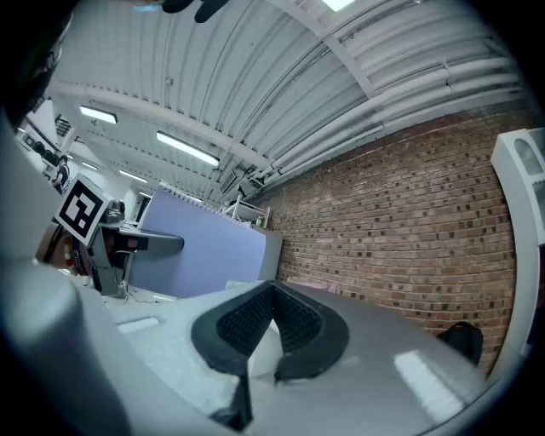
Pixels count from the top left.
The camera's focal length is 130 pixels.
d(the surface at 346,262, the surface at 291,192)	1.36 m
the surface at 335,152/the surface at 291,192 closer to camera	The surface at 335,152
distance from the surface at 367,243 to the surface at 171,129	3.42 m
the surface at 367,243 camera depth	0.93 m
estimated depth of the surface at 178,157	2.70 m
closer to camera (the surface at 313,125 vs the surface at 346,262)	The surface at 346,262
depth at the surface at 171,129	1.79 m
